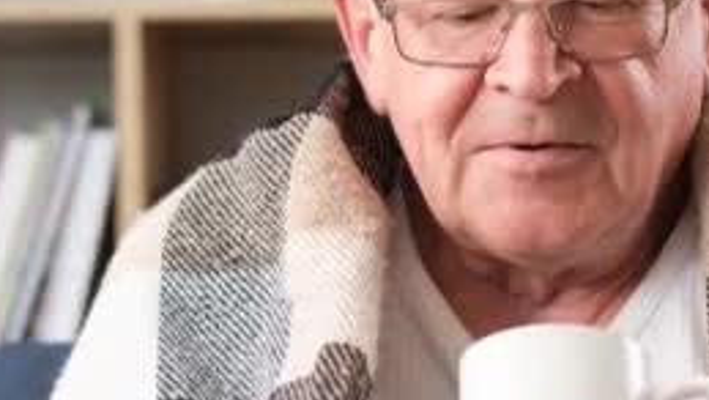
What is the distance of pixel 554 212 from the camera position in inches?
56.5

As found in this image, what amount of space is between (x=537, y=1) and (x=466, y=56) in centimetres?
6

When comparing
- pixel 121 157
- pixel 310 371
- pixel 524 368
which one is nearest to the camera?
pixel 524 368

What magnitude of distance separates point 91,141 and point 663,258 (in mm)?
1211

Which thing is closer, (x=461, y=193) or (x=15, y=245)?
(x=461, y=193)

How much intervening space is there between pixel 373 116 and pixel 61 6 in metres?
1.04

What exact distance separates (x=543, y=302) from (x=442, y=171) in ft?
0.53

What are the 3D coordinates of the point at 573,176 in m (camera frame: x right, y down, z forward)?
(0.13, -0.01, 1.43)

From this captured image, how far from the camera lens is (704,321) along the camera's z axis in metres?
1.51

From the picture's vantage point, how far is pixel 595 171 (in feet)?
4.70

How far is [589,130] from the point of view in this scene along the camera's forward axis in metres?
1.42

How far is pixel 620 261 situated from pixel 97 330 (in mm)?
356

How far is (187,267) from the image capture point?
1563 mm

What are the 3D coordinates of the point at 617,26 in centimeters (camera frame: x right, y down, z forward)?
(16, -11, 142)

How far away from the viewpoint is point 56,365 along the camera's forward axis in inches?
66.1

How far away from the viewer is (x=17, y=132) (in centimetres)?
282

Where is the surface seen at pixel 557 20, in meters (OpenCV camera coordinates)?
(0.12, -0.11, 1.41)

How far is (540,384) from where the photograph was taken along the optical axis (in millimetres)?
1111

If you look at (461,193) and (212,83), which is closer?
(461,193)

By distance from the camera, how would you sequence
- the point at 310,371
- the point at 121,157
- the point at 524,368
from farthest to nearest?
the point at 121,157, the point at 310,371, the point at 524,368

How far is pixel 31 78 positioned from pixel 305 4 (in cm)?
47

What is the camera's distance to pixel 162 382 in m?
1.51

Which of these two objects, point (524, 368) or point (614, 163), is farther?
point (614, 163)
